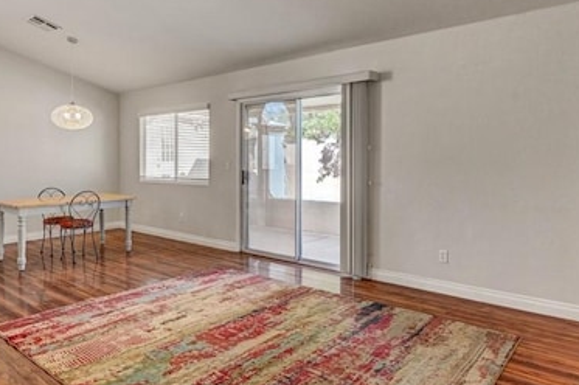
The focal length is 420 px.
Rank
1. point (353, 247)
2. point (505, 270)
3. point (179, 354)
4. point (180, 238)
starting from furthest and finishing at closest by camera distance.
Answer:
point (180, 238) → point (353, 247) → point (505, 270) → point (179, 354)

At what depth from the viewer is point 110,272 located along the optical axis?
4833 mm

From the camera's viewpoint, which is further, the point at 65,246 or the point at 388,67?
the point at 65,246

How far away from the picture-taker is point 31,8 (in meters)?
4.59

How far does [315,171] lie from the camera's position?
5303 mm

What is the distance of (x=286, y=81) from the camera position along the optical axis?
5.29 meters

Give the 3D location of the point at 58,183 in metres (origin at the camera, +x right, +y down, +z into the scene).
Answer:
(-3.93, -0.15, 6.83)

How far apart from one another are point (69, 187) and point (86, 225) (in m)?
2.19

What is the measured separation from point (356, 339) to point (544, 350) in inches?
49.5

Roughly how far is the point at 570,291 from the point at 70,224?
5290mm

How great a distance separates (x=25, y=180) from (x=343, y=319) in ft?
18.2

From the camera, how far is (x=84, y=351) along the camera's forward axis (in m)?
2.87

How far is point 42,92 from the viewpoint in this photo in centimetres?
646

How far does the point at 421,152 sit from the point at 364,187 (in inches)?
27.4

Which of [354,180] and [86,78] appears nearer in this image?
[354,180]

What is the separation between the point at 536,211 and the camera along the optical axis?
380 centimetres

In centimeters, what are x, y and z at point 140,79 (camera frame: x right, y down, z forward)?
(-250, -188, 672)

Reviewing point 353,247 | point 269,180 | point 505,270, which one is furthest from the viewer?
point 269,180

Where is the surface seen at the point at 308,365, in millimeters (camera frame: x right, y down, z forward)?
(102, 1086, 2803)

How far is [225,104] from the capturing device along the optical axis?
239 inches

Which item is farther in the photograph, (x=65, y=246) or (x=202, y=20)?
(x=65, y=246)

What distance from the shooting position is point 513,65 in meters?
3.77

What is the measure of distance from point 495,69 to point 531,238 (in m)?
1.50
